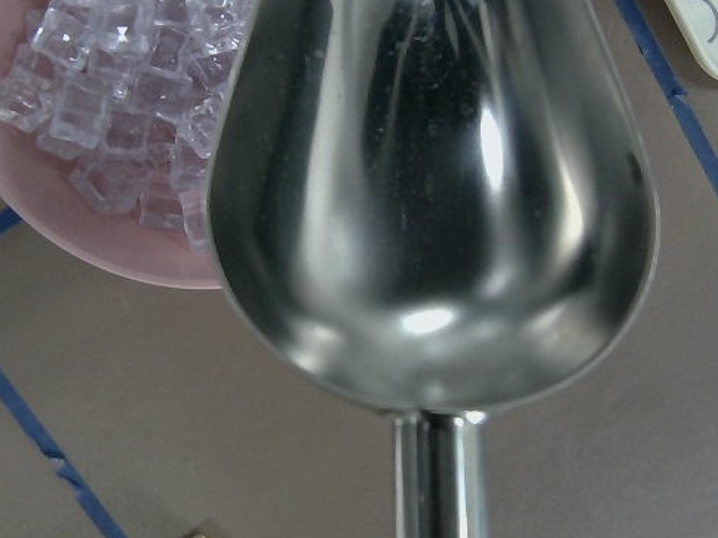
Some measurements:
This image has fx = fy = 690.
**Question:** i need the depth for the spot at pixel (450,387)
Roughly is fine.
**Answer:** 11 cm

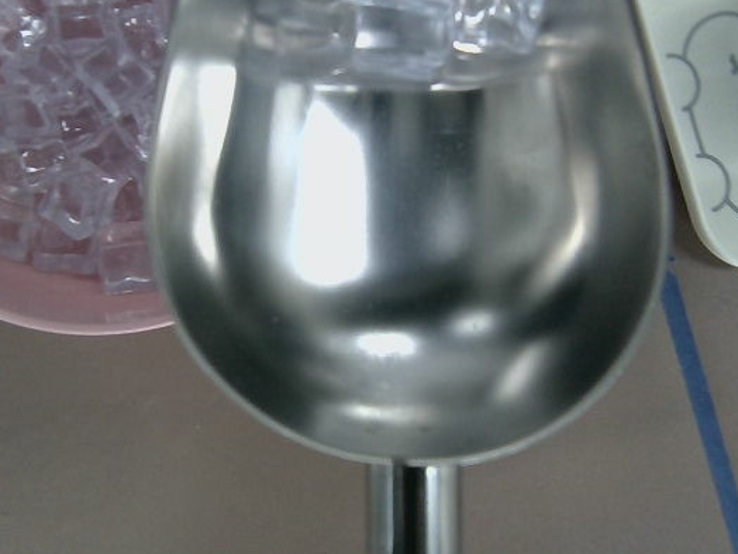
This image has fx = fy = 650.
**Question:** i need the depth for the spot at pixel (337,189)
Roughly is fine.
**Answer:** 14 cm

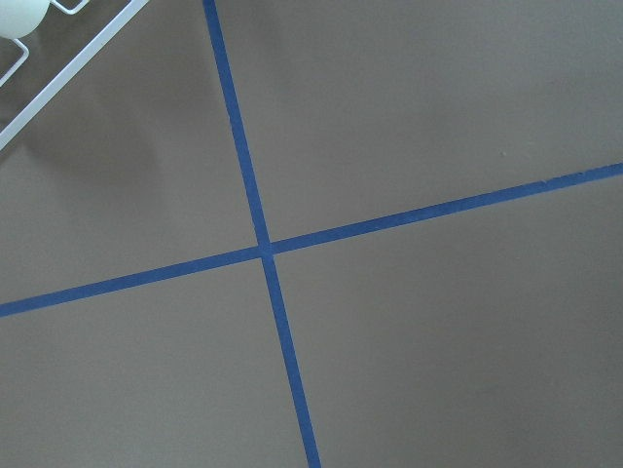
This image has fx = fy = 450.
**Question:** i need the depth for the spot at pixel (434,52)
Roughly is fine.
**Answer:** 36 cm

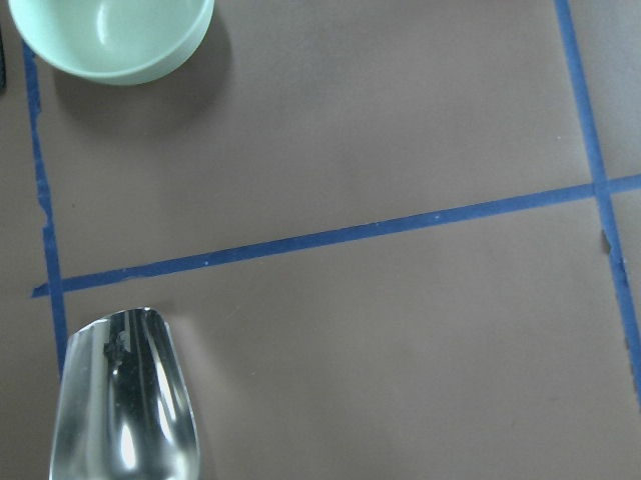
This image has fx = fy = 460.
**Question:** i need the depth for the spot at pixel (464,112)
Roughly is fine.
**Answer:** 34 cm

